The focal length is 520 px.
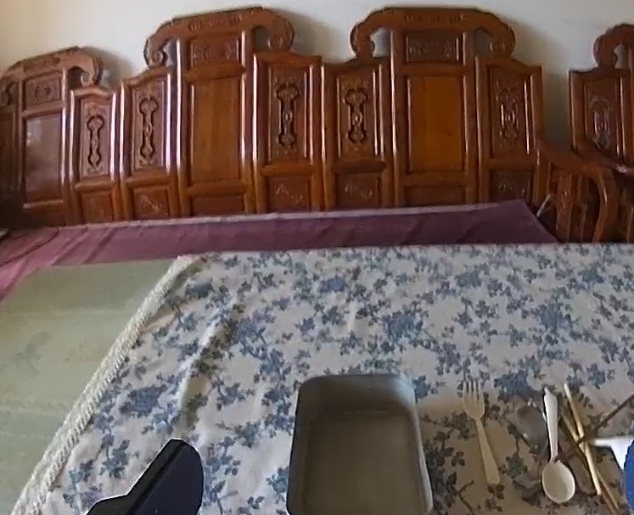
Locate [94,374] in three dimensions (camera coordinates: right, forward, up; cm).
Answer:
(-32.4, 68.8, -15.8)

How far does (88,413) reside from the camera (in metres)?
0.604

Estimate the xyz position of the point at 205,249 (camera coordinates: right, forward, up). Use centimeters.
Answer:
(-30.6, 141.0, 2.3)

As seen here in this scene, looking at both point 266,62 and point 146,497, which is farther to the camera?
point 266,62

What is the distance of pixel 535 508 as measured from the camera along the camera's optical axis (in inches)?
16.19

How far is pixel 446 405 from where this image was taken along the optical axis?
1.874ft

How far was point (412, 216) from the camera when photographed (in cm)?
149.5

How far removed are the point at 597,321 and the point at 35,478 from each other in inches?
31.36

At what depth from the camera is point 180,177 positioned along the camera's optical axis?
170.1 centimetres

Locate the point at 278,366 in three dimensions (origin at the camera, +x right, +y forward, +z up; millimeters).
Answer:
(-52, 675, -142)

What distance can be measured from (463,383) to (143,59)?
1.602 meters

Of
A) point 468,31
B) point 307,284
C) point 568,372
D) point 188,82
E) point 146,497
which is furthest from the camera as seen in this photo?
point 188,82

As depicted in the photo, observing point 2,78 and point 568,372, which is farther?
point 2,78

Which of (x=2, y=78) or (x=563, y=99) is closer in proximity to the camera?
(x=563, y=99)

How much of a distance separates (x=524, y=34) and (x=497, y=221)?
67.1 cm

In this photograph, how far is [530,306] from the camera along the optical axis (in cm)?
76.4

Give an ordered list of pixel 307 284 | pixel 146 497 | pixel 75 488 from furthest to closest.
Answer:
pixel 307 284, pixel 75 488, pixel 146 497

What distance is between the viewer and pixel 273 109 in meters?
1.633

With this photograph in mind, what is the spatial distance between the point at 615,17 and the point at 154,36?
61.71 inches

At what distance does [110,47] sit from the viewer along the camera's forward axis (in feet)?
5.535

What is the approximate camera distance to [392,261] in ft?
3.140

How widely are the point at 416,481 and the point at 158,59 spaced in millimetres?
1616

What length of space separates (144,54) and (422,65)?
0.938 metres
